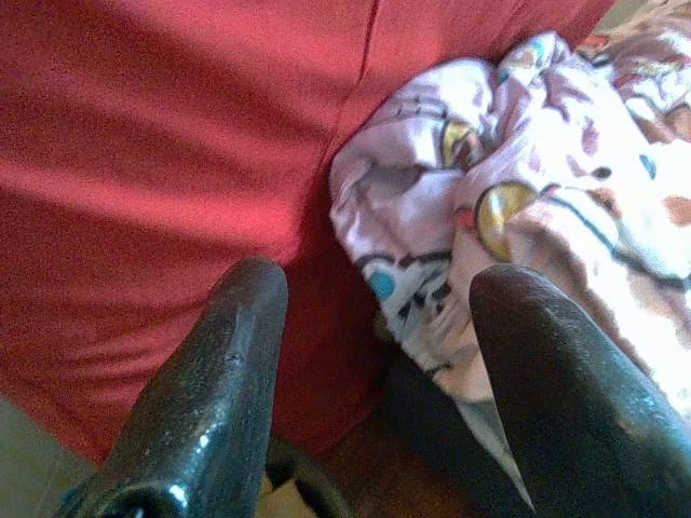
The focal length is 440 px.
What's the as-the-crow-flies distance from the surface at (441, 207) to the surface at (363, 259)?

Estimated: 8.4cm.

Could you check if the surface at (456, 297) is closer to the camera than 83cm? (Y/N)

Y

is the surface at (441, 207) further away than 60cm from cam
(Y/N)

N

Going by depth from the camera, is the surface at (363, 259) the nearer one relative to the surface at (85, 226)? (Y/N)

N

Using depth, how far is the surface at (525, 214) from the surface at (43, 368)?

approx 37.5cm

